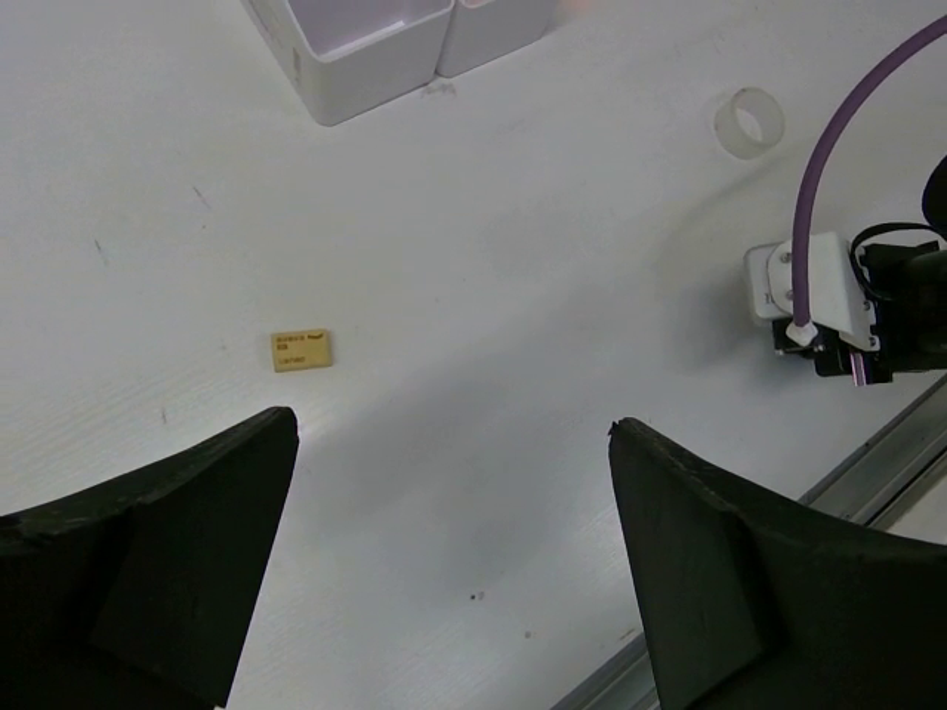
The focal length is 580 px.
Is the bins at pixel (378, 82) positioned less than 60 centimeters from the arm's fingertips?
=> Yes.
